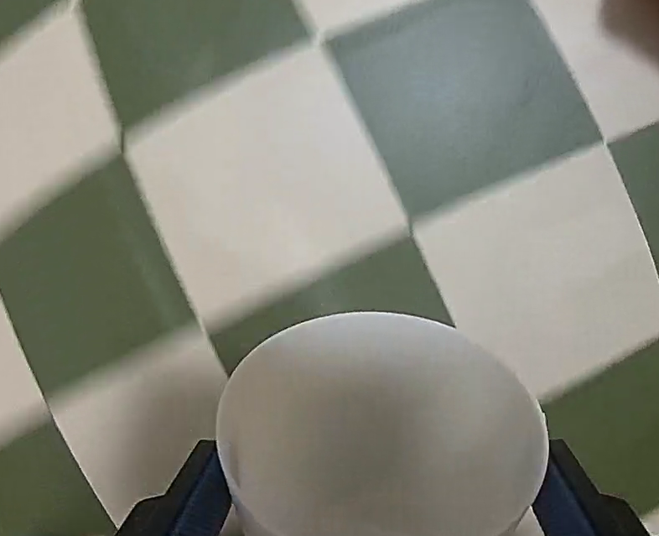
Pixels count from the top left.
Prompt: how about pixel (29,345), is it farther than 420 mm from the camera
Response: No

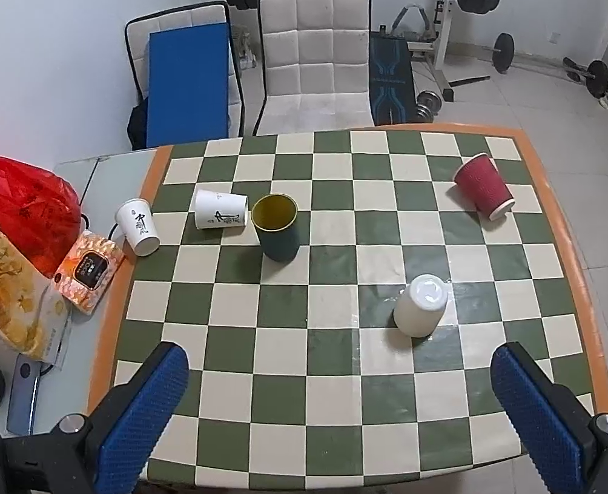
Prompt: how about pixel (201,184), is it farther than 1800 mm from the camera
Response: No

